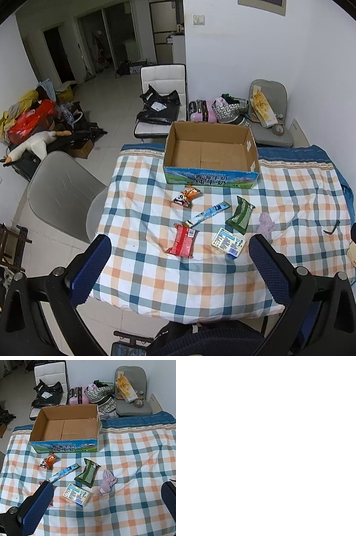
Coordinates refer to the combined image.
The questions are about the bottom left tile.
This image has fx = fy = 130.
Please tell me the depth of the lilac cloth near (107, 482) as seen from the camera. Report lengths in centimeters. Roughly 51.5 cm.
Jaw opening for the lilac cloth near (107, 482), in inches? I'd estimate 2.1 in.
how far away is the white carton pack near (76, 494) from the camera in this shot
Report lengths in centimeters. 47.0 cm.
